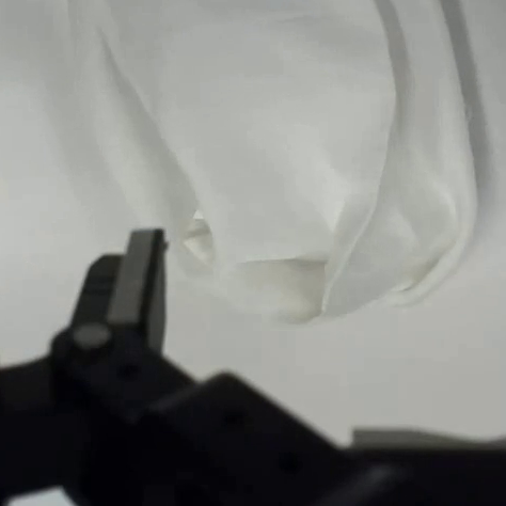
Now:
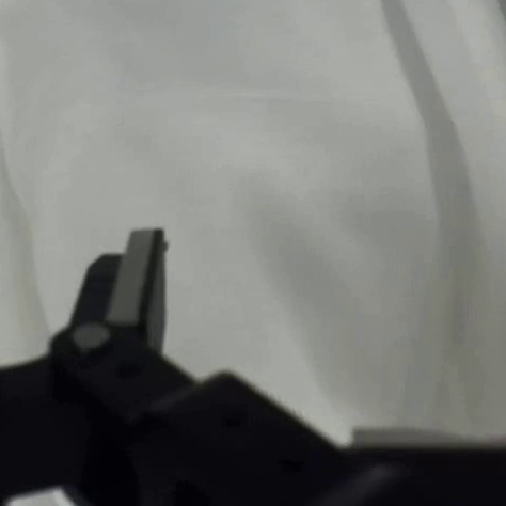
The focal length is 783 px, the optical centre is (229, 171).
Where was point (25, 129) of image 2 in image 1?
[135, 39]
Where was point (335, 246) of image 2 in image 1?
[342, 95]
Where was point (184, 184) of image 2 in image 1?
[251, 69]
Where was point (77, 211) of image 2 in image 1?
[187, 91]
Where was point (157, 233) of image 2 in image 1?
on the gripper
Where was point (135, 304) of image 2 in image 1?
on the gripper
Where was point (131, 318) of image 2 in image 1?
on the gripper
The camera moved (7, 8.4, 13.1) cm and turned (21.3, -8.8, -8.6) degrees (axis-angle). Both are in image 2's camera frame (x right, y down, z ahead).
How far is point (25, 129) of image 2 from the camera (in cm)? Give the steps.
Same point in image 1: (135, 39)
Lens distortion: small
Corrected for the turn = (135, 39) rotated by (-21.3, 8.8, 8.6) degrees = (255, 329)
Parallax in x = 255 − 25 = 230 px
Pixels from centre = 255 − 229 = 26 px
Depth = (focal length × move right − pixels from centre × move ahead) / parallax = (783 × 7 − 26 × 13.1) / 230 = (5481 − 340.6) / 230 = 5140.4 / 230 = 22.3 cm
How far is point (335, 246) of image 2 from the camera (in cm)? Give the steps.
Same point in image 1: (342, 95)
Lens distortion: small
Corrected for the turn = (342, 95) rotated by (-21.3, 8.8, 8.6) degrees = (464, 423)
Parallax in y = 423 − 246 = 177 px
Pixels from centre = 423 − 171 = 252 px
Depth = (focal length × move down − pixels from centre × move ahead) / parallax = (783 × 8.4 − 252 × 13.1) / 177 = (6577.2 − 3301.2) / 177 = 3276 / 177 = 18.5 cm
